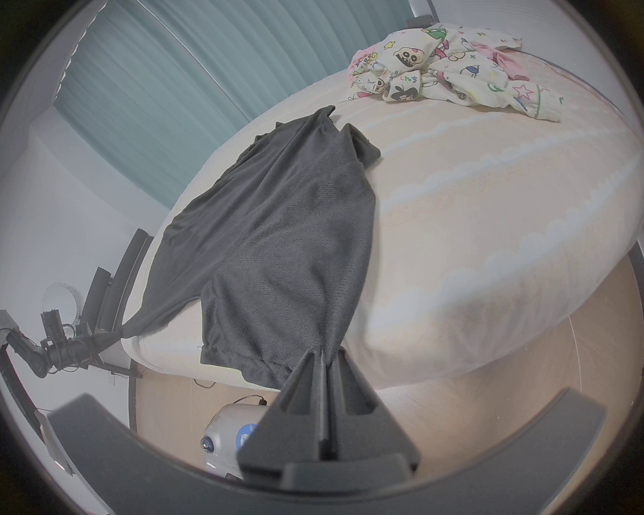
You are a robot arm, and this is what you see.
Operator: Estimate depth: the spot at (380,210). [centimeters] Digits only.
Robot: 12.3
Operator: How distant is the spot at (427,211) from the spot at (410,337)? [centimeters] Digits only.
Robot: 8.2
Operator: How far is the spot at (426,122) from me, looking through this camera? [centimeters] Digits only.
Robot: 15.5
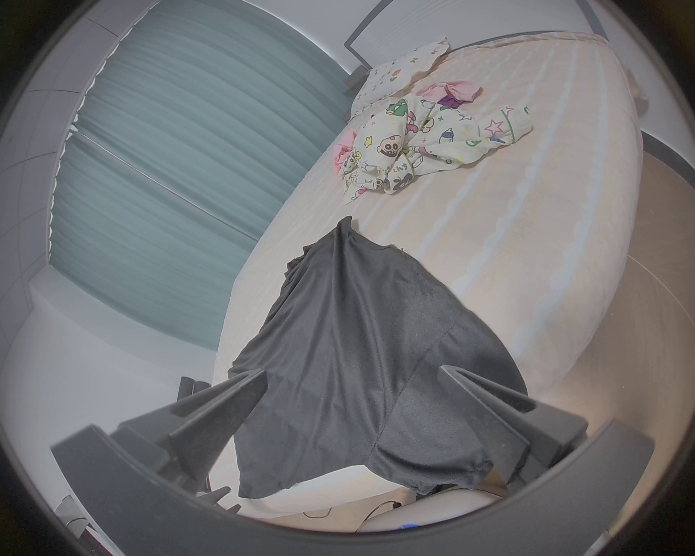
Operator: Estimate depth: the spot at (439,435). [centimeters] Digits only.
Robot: 11.7
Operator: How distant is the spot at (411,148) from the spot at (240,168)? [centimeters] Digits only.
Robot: 153.9
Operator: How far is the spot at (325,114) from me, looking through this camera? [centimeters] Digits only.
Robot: 127.8
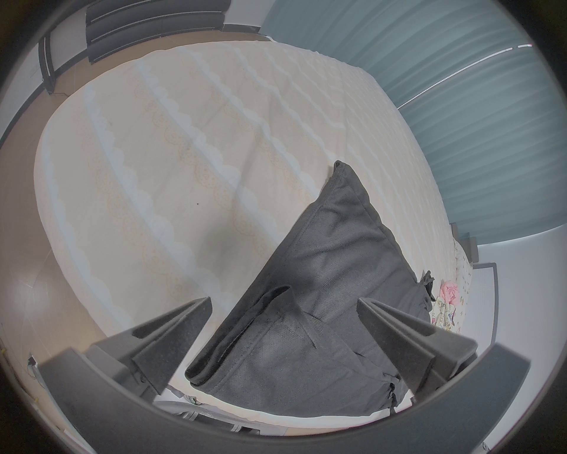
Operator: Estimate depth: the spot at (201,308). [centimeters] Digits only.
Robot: 7.8
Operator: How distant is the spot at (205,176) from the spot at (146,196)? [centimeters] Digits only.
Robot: 5.5
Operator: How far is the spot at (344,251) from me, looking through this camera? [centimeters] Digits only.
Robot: 18.0
